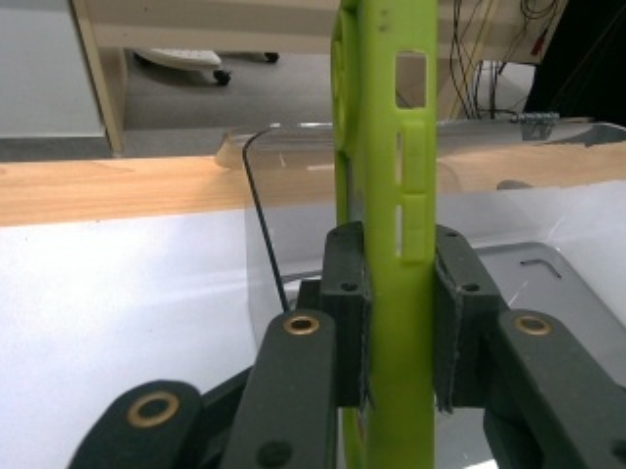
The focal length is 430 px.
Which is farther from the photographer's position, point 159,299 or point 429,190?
point 159,299

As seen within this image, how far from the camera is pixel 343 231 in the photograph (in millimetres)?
108

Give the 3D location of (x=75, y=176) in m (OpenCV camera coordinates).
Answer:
(-0.178, -0.044, 0.335)

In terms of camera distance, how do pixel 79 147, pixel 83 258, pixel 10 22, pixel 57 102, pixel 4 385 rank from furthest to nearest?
1. pixel 79 147
2. pixel 57 102
3. pixel 10 22
4. pixel 83 258
5. pixel 4 385

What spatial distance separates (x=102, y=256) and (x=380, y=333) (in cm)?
21.2

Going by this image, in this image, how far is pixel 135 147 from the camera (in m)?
1.431

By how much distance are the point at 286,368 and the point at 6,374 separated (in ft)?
0.639

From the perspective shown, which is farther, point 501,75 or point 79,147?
point 501,75

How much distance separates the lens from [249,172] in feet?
0.548

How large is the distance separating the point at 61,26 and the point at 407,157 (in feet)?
4.232

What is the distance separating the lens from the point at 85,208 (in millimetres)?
309

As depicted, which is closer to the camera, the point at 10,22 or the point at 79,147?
the point at 10,22

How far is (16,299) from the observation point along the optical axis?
0.229 m

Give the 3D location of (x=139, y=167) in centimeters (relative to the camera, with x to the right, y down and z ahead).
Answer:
(-13.7, -5.4, 35.1)

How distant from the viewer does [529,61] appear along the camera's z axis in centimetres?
155.1

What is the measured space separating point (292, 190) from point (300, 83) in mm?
1832

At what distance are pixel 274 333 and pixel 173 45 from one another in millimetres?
1331

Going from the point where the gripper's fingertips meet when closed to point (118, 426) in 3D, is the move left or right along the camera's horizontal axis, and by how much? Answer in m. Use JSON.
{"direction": "left", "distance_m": 0.045}

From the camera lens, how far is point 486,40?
144.2cm

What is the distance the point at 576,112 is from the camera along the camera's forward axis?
126.7cm

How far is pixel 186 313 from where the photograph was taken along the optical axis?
232mm

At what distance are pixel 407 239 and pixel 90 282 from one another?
8.20 inches

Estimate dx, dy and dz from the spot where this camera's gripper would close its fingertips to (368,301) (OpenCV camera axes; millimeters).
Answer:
(-9, 6, -32)

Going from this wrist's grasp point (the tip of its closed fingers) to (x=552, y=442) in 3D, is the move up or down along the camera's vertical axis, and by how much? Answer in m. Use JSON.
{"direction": "down", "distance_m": 0.019}

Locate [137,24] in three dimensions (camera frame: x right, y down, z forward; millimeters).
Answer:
(-460, -557, 1160)

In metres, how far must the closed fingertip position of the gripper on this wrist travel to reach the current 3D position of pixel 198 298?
0.154

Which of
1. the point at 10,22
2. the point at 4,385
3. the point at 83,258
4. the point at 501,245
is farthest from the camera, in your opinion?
the point at 10,22
